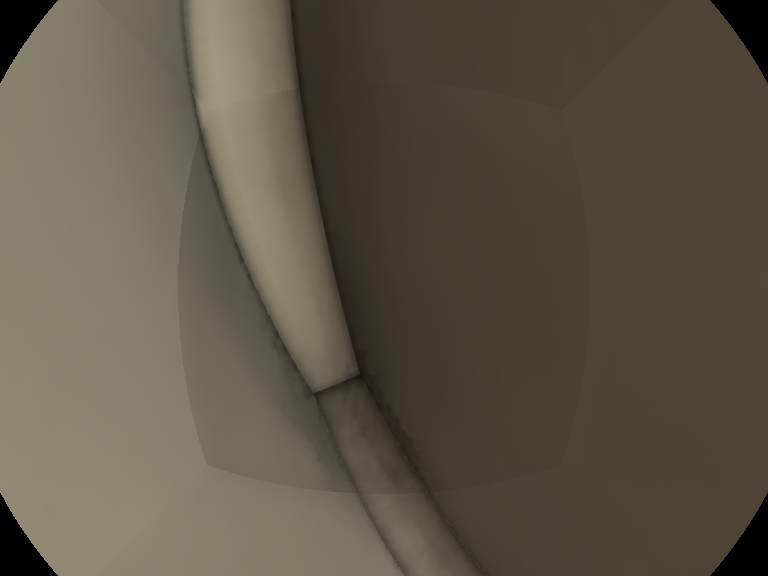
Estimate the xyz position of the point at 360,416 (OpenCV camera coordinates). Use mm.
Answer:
(-71, 389, 728)

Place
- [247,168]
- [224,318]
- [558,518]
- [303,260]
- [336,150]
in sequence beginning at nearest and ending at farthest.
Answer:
[558,518], [224,318], [336,150], [247,168], [303,260]

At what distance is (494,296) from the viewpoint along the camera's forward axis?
0.397 ft

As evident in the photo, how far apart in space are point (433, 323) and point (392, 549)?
2.159 feet

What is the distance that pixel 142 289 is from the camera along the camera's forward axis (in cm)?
9.9

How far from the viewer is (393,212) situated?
0.632 feet

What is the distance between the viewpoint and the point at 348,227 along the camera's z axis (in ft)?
1.070

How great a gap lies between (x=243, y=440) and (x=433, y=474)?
386mm

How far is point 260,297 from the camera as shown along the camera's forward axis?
1.691 ft

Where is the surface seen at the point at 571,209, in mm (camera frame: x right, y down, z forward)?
(61, -26, 68)

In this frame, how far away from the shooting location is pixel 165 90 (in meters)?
0.143

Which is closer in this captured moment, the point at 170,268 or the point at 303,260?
the point at 170,268

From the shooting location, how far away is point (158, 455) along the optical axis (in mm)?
63

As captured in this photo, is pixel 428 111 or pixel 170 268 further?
pixel 170 268

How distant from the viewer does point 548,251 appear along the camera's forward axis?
0.272ft

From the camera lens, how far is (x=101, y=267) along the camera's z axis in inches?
2.58

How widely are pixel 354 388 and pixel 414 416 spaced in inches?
19.15

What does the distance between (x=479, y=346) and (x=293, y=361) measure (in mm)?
614

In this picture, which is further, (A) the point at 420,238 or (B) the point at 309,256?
(B) the point at 309,256

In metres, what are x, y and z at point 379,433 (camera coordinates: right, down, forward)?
(-0.013, 0.423, 0.683)

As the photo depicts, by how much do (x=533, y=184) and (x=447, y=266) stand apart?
0.079 metres

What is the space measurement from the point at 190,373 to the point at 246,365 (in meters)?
0.131

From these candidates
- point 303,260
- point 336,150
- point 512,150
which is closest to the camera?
point 512,150
